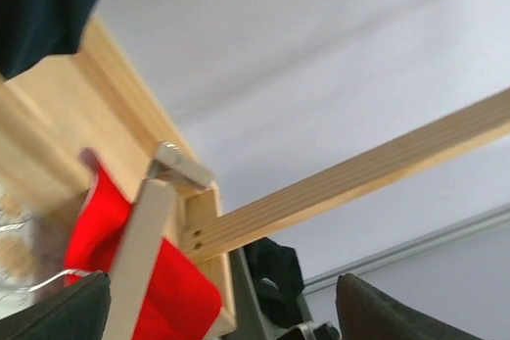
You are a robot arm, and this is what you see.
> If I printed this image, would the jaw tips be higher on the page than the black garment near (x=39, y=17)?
No.
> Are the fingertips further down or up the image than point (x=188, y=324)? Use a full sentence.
The fingertips are further up in the image.
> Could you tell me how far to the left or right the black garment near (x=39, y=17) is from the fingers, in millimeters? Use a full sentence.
Measured left/right from the fingertips, the black garment near (x=39, y=17) sits 107 mm left.
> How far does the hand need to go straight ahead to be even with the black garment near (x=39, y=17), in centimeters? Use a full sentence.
Along the gripper's pointing direction, the black garment near (x=39, y=17) lies ahead of the fingertips by 16.7 cm.
